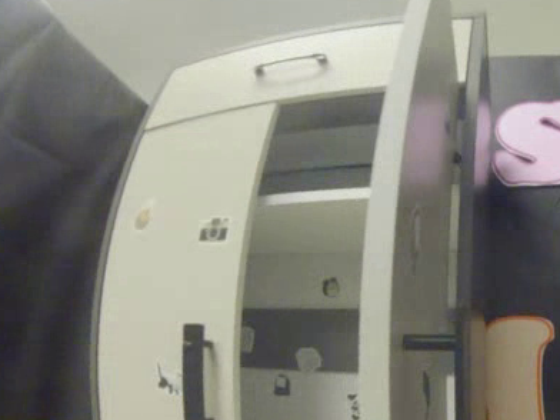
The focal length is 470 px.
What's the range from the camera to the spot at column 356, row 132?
27.7 in.

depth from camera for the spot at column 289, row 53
27.7 in.

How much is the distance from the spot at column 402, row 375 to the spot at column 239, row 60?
26.3 in.

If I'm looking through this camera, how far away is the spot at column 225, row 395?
19.9 in.

